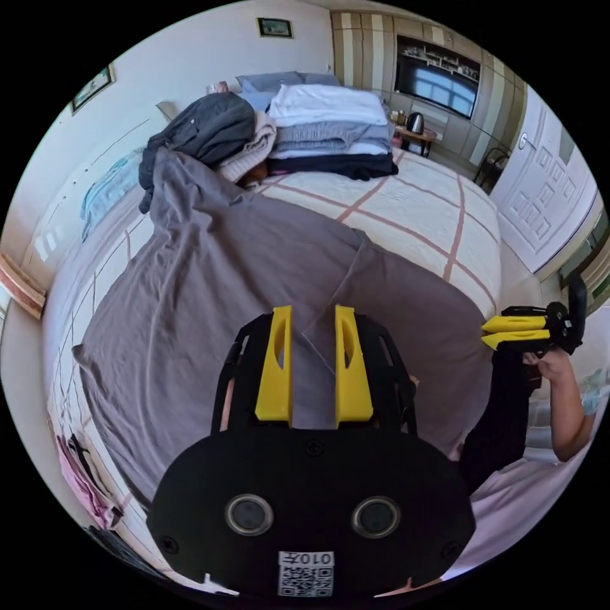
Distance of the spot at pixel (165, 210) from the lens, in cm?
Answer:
It's 31.2 cm away.
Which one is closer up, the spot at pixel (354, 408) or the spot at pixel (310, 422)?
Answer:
The spot at pixel (354, 408), I think.
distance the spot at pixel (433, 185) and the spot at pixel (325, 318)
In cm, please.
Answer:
My estimate is 48.0 cm.
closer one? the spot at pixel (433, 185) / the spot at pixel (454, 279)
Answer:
The spot at pixel (454, 279), by the look of it.
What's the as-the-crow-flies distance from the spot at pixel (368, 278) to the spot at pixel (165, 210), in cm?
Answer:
~48.5 cm
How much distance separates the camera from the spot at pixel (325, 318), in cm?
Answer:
It's roughly 21.0 cm from the lens.
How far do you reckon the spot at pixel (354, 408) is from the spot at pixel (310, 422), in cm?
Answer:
Somewhere around 14.1 cm.
